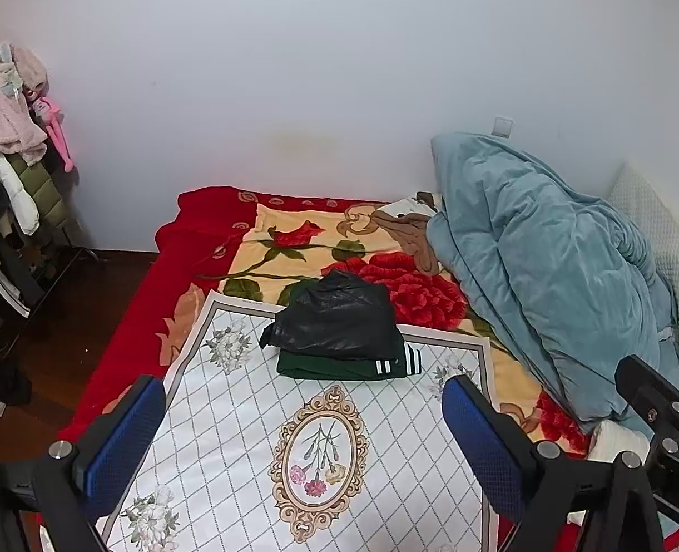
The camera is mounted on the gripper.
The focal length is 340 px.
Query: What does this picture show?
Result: It shows folded clothes on a patterned white cloth laid over a bed with a floral blanket, seen between the gripper's fingers.
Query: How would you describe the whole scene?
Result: A bed with a red and yellow floral blanket stands against a plain pale wall, with a white lattice-patterned cloth spread on top and a small stack of black and green clothes on it. A bunched blue-grey cover lies on the right, and clothes hang on a rack at the left above a dark wooden floor. Black gripper parts with blue pads reach in from the lower edges.
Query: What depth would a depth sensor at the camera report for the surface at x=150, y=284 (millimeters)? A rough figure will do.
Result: approximately 945 millimetres
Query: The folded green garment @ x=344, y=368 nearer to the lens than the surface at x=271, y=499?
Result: no
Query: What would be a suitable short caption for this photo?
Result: Folded dark clothes stacked on a bed.
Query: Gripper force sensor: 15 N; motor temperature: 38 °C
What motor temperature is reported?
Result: 38 °C
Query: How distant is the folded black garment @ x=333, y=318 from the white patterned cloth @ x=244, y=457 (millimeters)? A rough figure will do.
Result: approximately 375 millimetres
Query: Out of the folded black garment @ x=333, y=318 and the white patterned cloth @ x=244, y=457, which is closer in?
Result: the white patterned cloth
